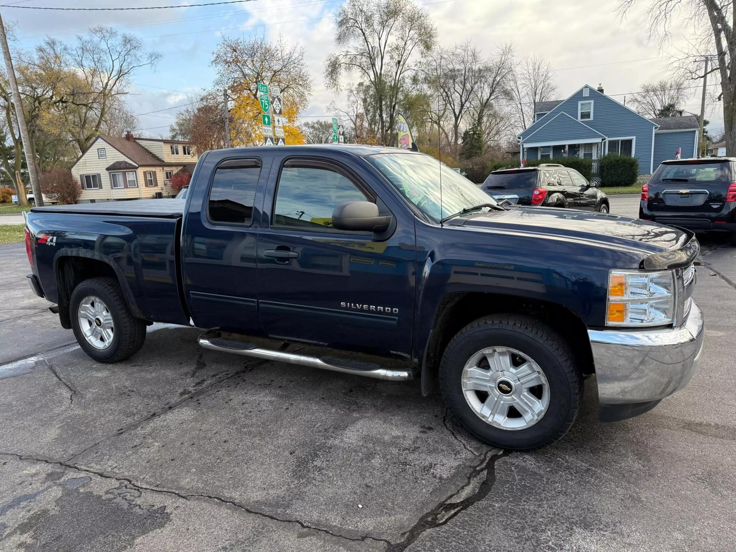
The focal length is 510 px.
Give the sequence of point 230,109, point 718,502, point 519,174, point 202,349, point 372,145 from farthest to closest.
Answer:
point 230,109
point 519,174
point 202,349
point 372,145
point 718,502

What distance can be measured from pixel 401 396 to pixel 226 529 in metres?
1.80

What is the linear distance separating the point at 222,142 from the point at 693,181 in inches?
1484

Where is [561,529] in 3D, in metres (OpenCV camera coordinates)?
(0.93, 1.21, 2.46)

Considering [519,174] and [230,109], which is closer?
[519,174]

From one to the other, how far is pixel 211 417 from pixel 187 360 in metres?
1.40

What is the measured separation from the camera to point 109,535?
2.51 meters

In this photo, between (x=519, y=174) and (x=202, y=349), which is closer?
(x=202, y=349)

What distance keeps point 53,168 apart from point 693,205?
183 ft

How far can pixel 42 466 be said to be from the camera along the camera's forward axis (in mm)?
3176

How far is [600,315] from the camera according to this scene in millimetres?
2777

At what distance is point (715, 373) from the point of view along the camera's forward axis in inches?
164

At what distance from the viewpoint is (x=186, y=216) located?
13.5 ft

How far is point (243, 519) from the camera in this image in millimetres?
2607

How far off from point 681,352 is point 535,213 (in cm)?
152

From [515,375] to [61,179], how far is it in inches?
1890

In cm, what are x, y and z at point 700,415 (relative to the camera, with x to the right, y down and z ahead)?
(226, 95, 349)

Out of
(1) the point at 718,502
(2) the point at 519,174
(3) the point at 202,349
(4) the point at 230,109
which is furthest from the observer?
(4) the point at 230,109

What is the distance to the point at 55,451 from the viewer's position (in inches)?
132

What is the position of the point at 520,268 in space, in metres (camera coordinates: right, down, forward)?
(0.86, -0.04, 2.91)

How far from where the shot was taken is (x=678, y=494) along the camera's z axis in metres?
2.68

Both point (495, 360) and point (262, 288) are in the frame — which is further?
point (262, 288)

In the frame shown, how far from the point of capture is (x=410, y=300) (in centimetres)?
327
